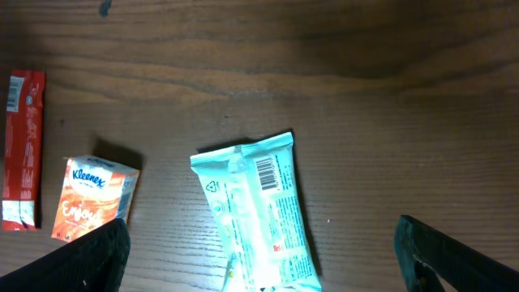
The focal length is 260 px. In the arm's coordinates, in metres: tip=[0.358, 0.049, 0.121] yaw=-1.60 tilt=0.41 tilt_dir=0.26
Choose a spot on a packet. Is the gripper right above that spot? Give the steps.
Packet: pixel (100, 181)
Going straight down, the gripper lands at: (275, 185)
Offset right in the picture ~ -0.141 m
Offset up in the picture ~ 0.001 m
Picture right, in the arm's axes = (cos(yaw), sin(yaw)) = (cos(-1.60), sin(-1.60)) = (-0.029, -1.000)
Picture up, in the arm's axes = (-sin(yaw), cos(yaw)) = (1.000, -0.029)
Move = offset right * picture right + offset up * picture up = -0.141 * (-0.029, -1.000) + 0.001 * (1.000, -0.029) = (0.005, 0.141) m
Goal = tip + move = (0.358, 0.049) + (0.005, 0.141) = (0.363, 0.190) m
Length of the move = sqrt(0.005**2 + 0.141**2) = 0.141 m
Lined up (within 0.02 m)? 0.141 >= 0.02, so no
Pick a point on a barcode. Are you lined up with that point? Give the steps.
Barcode: pixel (265, 166)
Going straight down, the gripper lands at: (275, 185)
Offset right in the picture ~ -0.008 m
Offset up in the picture ~ 0.014 m
Picture right, in the arm's axes = (cos(yaw), sin(yaw)) = (cos(-1.60), sin(-1.60)) = (-0.029, -1.000)
Picture up, in the arm's axes = (-sin(yaw), cos(yaw)) = (1.000, -0.029)
Move = offset right * picture right + offset up * picture up = -0.008 * (-0.029, -1.000) + 0.014 * (1.000, -0.029) = (0.014, 0.008) m
Goal = tip + move = (0.358, 0.049) + (0.014, 0.008) = (0.372, 0.057) m
Length of the move = sqrt(0.014**2 + 0.008**2) = 0.016 m
Lined up (within 0.02 m)? 0.016 < 0.02, so yes
